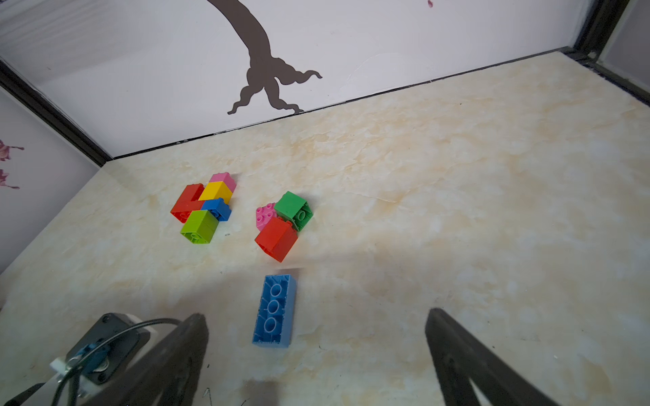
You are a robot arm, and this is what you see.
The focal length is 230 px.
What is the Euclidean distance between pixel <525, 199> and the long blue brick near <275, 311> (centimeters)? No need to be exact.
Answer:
Around 31cm.
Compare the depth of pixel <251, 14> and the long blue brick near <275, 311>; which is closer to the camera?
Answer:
The long blue brick near <275, 311>.
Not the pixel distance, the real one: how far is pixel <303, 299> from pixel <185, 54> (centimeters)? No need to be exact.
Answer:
Around 54cm.
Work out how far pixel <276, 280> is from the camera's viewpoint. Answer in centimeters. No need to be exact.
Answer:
Around 27cm.
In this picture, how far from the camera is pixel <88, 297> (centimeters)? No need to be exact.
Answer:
Around 36cm.
